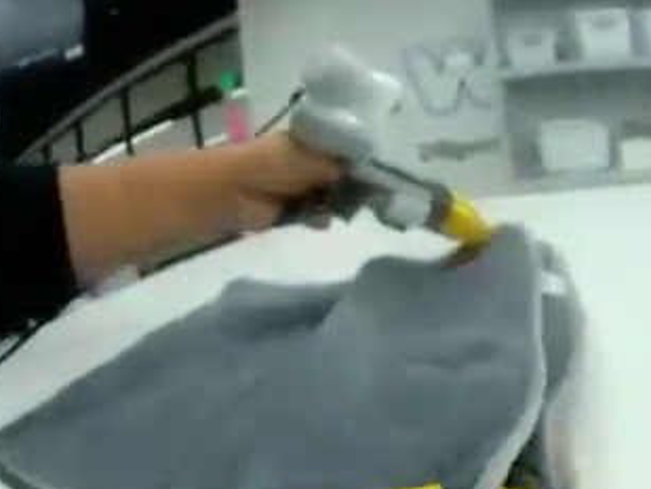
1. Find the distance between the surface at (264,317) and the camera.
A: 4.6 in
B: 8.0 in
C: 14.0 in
C
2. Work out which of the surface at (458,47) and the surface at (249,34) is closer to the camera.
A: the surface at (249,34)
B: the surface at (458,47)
B
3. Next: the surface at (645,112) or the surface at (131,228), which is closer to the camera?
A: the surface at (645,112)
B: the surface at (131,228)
B
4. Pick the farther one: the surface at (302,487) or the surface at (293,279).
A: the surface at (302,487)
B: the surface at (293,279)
B
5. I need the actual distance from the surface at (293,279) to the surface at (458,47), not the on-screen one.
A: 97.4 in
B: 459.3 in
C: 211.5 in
A
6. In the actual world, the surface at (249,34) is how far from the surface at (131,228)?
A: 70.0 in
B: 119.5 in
B
